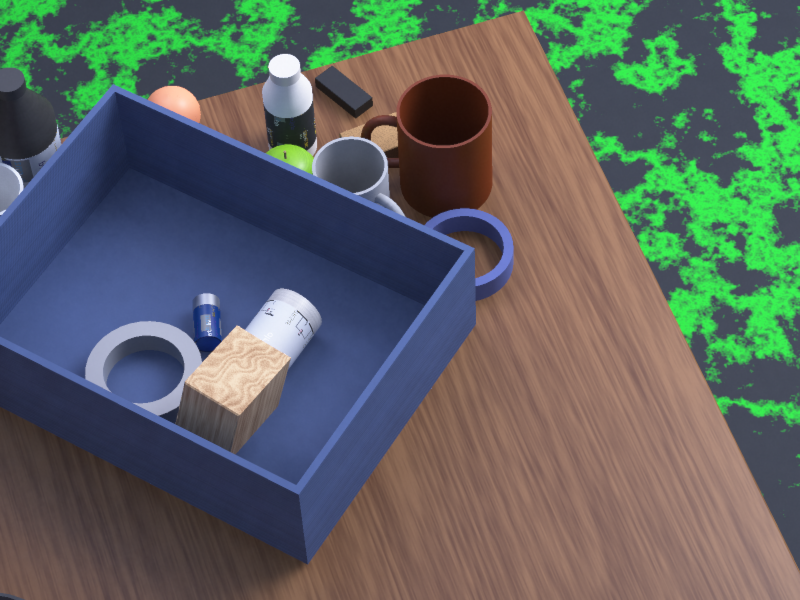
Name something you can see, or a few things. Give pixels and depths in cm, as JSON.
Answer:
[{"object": "bottle", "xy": [289, 105], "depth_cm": 245.9}]

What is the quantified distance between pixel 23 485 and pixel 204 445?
21.9 cm

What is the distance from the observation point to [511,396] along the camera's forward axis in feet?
7.746

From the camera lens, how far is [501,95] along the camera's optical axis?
8.440 ft

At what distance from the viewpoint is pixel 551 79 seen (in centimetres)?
258.3

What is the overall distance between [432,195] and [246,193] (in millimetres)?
179

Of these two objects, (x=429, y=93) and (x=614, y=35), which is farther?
(x=614, y=35)

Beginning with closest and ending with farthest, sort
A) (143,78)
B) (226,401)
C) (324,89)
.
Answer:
(226,401)
(324,89)
(143,78)

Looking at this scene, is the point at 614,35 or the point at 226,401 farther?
the point at 614,35

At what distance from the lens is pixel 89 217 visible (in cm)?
249.6

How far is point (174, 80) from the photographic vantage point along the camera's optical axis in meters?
3.470

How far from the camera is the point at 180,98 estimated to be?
251.4 cm

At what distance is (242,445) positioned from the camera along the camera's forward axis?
2277 mm

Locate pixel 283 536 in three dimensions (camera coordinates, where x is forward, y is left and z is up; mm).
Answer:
(2248, 103, -209)

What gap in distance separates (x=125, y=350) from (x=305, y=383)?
173 millimetres

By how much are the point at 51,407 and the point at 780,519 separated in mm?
1071

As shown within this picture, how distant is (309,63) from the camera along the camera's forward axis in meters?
3.479

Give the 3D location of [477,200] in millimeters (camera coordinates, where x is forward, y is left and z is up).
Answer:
(2478, -75, 97)
